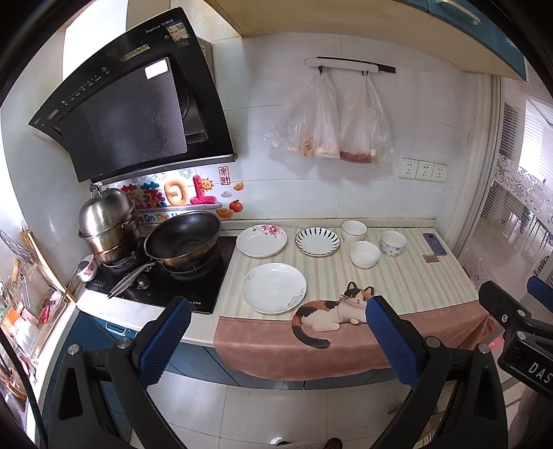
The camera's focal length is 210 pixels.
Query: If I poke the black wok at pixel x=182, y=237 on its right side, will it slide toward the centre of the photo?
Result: no
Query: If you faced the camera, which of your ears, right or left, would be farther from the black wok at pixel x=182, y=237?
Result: left
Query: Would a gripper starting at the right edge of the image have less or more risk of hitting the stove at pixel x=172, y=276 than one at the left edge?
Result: less
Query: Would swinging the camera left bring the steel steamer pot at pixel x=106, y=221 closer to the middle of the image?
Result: yes
